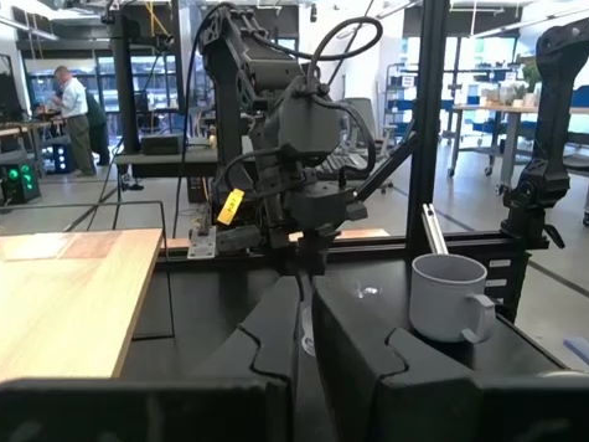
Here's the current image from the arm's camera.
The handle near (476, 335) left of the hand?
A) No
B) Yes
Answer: A
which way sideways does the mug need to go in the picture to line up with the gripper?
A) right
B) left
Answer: B
